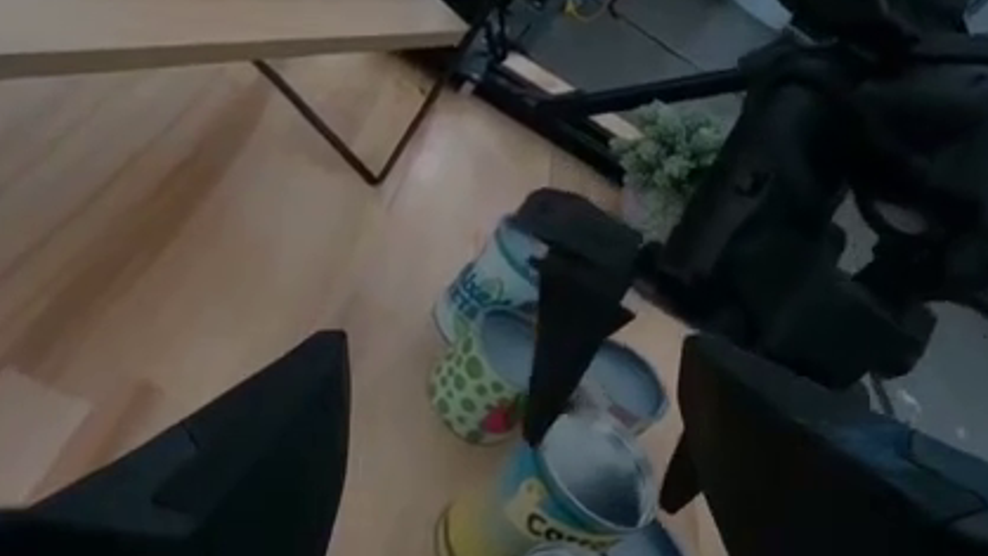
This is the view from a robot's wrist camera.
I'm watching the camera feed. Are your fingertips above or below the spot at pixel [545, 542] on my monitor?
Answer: Above
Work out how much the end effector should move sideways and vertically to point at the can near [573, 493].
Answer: Right by 40 millimeters, down by 164 millimeters
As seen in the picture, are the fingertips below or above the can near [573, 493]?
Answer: Above
